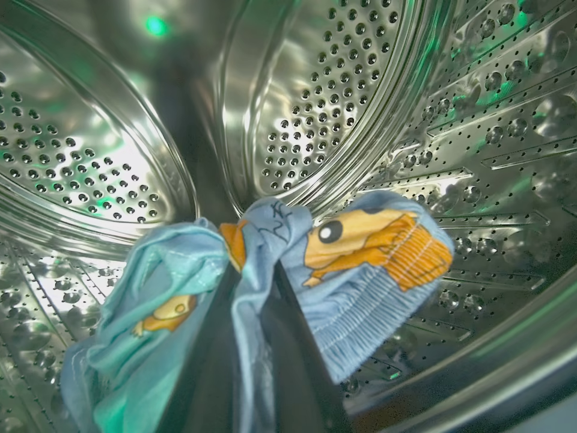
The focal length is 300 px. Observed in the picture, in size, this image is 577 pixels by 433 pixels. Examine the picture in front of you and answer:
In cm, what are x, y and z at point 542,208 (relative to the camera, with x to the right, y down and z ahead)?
(17.5, -0.6, 21.6)

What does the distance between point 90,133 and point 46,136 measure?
0.140 ft

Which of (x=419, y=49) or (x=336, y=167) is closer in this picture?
(x=419, y=49)

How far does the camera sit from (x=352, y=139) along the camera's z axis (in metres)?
0.366

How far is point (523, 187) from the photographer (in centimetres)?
22.9

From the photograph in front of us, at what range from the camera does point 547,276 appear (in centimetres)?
20.3

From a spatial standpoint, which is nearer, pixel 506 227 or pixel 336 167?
pixel 506 227

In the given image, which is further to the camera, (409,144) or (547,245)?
(409,144)

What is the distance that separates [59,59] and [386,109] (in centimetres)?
33.9

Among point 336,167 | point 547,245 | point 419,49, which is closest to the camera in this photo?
point 547,245

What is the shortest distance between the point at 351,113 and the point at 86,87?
0.285 m

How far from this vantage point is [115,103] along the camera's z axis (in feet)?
0.939

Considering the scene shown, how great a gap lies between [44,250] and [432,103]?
1.446 ft

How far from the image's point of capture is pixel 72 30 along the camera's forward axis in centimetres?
23.3

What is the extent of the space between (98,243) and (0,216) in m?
0.101

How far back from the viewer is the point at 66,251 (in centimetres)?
31.2

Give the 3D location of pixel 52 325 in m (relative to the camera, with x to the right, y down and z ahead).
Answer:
(-0.214, 0.100, 0.249)

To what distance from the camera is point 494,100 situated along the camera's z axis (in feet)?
0.832

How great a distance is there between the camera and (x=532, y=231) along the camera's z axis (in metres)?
0.218

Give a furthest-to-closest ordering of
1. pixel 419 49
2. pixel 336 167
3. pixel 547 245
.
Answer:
pixel 336 167
pixel 419 49
pixel 547 245

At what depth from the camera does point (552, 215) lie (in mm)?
210

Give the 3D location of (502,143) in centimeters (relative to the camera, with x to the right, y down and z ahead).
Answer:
(17.0, -5.8, 24.6)

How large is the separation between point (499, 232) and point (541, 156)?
61 millimetres
